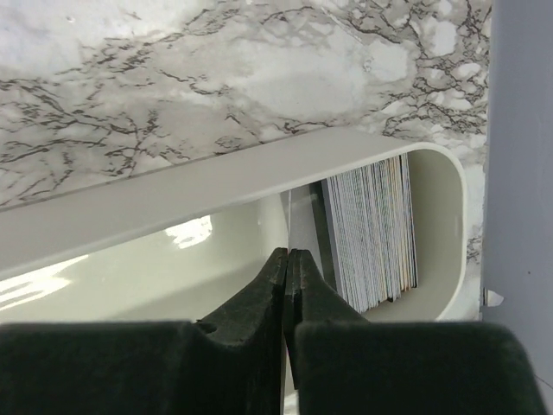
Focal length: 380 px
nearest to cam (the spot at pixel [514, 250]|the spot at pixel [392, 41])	the spot at pixel [392, 41]
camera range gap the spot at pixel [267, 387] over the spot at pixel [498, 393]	3.6 cm
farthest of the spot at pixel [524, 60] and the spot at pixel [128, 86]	the spot at pixel [524, 60]
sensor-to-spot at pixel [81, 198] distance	17.7 cm
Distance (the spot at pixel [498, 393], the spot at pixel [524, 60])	32.1 cm
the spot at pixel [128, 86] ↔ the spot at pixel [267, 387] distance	16.0 cm
